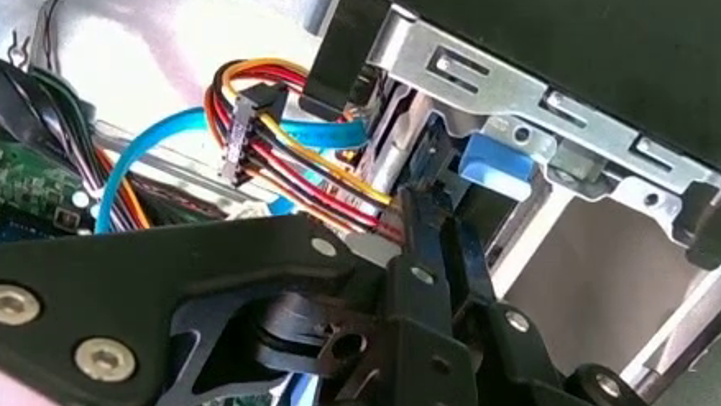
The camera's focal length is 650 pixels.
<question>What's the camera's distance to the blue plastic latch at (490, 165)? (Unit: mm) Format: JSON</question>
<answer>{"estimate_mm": 142}</answer>
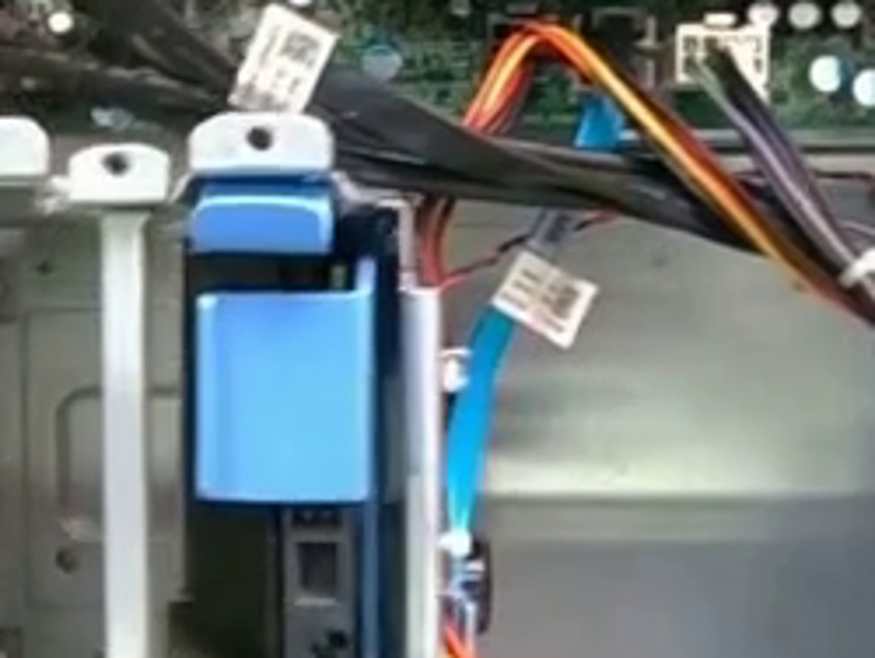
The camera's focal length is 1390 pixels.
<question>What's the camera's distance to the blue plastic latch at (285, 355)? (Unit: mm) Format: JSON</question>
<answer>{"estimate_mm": 172}</answer>
